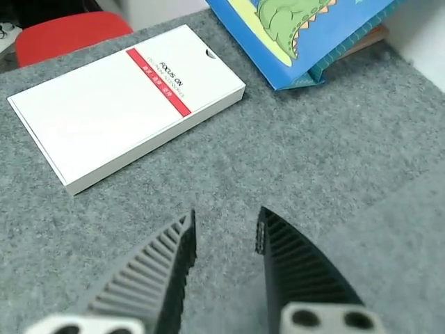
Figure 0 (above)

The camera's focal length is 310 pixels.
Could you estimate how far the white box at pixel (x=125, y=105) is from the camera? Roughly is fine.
Somewhere near 27 cm.
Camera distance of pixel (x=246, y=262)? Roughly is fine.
Depth: 24 cm.
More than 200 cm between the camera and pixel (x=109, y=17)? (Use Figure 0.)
No.
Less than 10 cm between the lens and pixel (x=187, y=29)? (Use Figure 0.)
No.
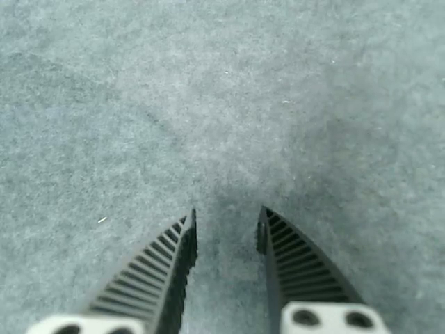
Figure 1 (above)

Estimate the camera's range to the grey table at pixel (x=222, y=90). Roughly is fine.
17 cm or so.
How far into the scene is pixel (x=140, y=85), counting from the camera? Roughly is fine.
Its depth is about 17 cm.
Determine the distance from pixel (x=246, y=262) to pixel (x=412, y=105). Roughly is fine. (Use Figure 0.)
Close to 26 cm.
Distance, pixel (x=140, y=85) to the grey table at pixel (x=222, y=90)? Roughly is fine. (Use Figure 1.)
Somewhere around 5 cm.
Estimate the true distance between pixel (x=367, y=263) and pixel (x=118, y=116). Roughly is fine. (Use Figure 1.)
Estimated: 14 cm.
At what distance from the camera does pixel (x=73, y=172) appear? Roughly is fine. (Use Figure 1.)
It's about 16 cm away.
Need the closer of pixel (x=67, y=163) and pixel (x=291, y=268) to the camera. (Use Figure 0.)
Closer: pixel (x=291, y=268)
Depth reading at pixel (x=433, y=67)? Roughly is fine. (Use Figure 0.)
I'd estimate 36 cm.
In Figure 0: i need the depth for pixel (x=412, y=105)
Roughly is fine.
35 cm.
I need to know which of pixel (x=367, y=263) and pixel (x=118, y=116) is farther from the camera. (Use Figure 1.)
The more distant is pixel (x=118, y=116).
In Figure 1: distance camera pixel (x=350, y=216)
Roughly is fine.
Somewhere near 14 cm.
